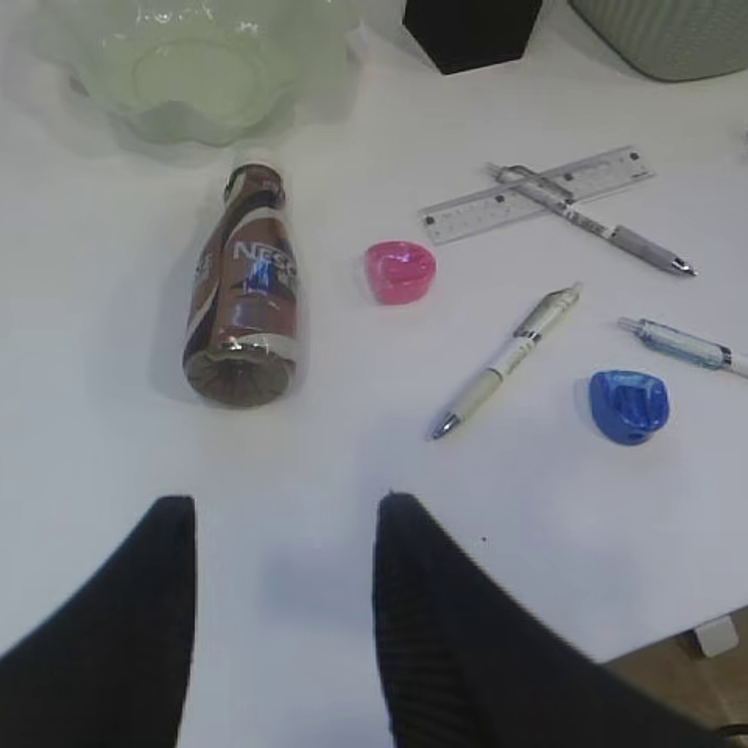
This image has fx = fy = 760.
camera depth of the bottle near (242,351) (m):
0.372
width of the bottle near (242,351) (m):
0.056
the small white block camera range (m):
1.033
